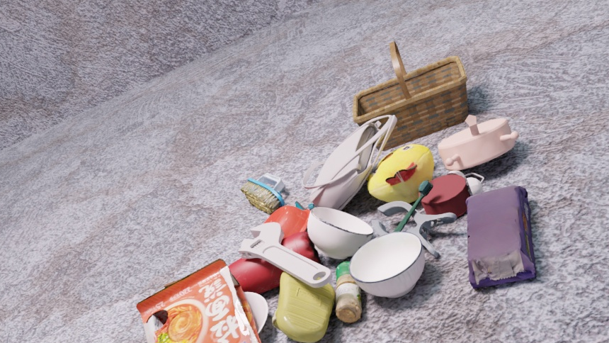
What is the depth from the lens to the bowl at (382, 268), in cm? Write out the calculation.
Opposite edges: (349, 264), (425, 264)
True size across the line of sight ≈ 11.5 cm
Apparent size = 425 - 349 = 76 px
Focal length ≈ 650 px
Depth = focal length * true size / apparent size = 650 * 11.5 / 76 = 98.4 cm
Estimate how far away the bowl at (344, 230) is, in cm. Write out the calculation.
Opposite edges: (307, 230), (373, 230)
True size across the line of sight ≈ 11.4 cm
Apparent size = 373 - 307 = 66 px
Depth = focal length * true size / apparent size = 650 * 11.4 / 66 = 112.3 cm
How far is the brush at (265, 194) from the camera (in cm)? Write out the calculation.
Opposite edges: (240, 189), (283, 189)
True size across the line of sight ≈ 9.3 cm
Apparent size = 283 - 240 = 43 px
Depth = focal length * true size / apparent size = 650 * 9.3 / 43 = 140.6 cm
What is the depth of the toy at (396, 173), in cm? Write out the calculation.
Opposite edges: (370, 176), (433, 176)
True size across the line of sight ≈ 11.7 cm
Apparent size = 433 - 370 = 63 px
Depth = focal length * true size / apparent size = 650 * 11.7 / 63 = 120.7 cm
